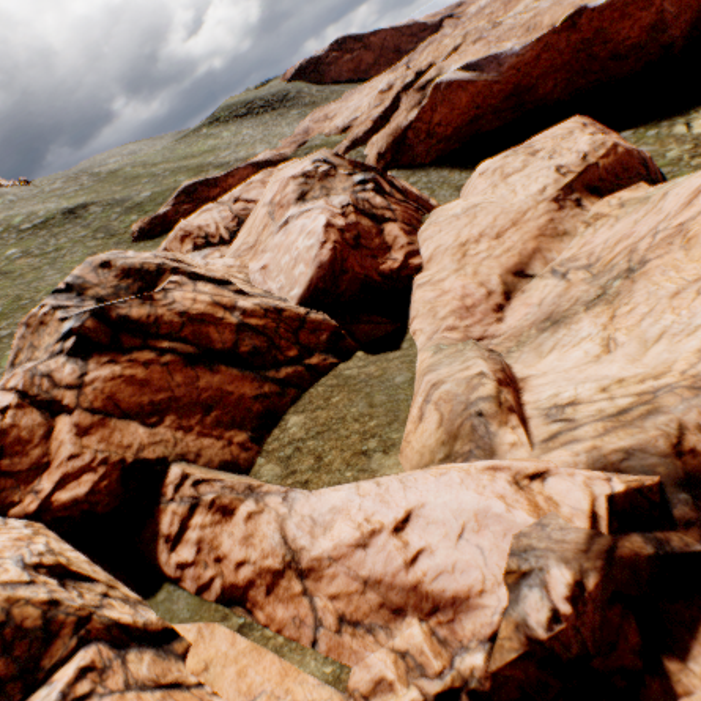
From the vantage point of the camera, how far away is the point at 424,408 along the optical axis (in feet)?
55.4

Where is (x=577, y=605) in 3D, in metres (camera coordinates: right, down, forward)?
(4.27, 4.88, 10.06)

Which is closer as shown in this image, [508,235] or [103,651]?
[103,651]

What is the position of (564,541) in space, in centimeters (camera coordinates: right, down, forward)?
(446, 403, 1112)

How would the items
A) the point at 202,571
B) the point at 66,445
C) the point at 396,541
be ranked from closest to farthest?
the point at 396,541 → the point at 202,571 → the point at 66,445

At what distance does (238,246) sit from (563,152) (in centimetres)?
1908

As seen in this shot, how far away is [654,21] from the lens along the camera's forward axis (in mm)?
40950

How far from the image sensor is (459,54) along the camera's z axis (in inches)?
1690

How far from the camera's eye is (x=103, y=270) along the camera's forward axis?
73.0 ft

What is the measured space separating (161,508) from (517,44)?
4156 centimetres

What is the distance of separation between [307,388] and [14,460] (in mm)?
10992

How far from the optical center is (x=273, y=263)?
2753cm

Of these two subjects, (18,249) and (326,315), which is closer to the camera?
(326,315)

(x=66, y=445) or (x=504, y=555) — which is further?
(x=66, y=445)

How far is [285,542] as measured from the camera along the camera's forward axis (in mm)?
13995

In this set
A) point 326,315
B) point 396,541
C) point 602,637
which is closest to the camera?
point 602,637

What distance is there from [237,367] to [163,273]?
634cm

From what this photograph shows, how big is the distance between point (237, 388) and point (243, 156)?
4490 cm

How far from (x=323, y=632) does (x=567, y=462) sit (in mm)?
7416

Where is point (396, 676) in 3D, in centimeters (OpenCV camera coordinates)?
(95, 715, 1111)

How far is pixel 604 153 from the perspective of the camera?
2620 centimetres

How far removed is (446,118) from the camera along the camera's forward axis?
40431mm

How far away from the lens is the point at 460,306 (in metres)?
22.1
